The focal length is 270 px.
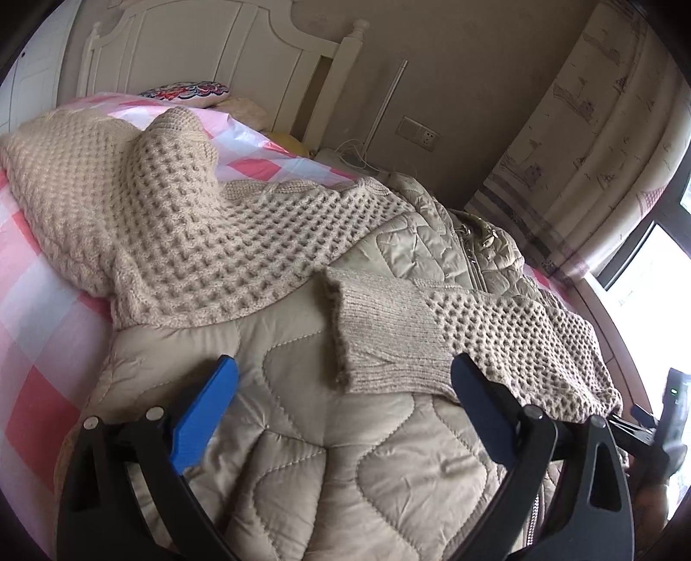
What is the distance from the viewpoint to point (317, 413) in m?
0.108

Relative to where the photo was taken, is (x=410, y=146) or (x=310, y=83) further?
(x=410, y=146)

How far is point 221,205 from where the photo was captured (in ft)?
0.612

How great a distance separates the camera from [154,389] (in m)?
0.079

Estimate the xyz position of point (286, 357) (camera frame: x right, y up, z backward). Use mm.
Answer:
(-28, -34, -123)

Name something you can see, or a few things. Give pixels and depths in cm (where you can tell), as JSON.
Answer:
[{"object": "red-and-white checked bed", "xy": [30, 345]}, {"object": "white headboard", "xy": [242, 56]}, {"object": "patterned pillow", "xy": [186, 91], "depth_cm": 54.0}, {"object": "beige quilted jacket", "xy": [328, 436], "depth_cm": 10.1}]

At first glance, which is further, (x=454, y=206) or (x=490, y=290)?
(x=454, y=206)

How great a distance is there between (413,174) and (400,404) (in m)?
1.043

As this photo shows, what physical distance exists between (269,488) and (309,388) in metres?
0.051

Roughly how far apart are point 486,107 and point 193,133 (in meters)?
1.070

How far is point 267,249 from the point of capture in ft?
0.569

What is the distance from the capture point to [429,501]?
0.090 meters

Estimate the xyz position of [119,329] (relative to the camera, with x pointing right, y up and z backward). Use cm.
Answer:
(-10.3, -2.0, -9.0)

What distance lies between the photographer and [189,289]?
4.78 inches

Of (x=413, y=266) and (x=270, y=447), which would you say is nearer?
(x=270, y=447)

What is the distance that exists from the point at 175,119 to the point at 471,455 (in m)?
0.303

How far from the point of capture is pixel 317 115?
834mm

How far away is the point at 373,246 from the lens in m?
0.219
